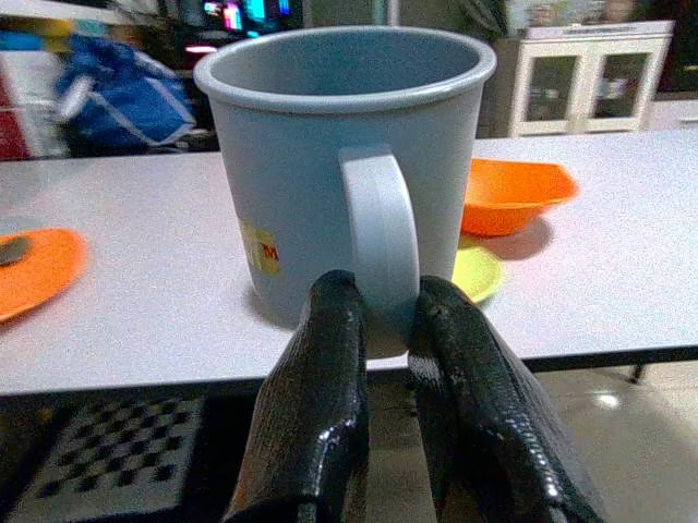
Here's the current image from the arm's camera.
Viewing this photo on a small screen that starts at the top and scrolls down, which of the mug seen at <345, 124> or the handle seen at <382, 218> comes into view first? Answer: the mug
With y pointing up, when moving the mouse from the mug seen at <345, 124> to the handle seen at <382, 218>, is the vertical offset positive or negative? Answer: negative
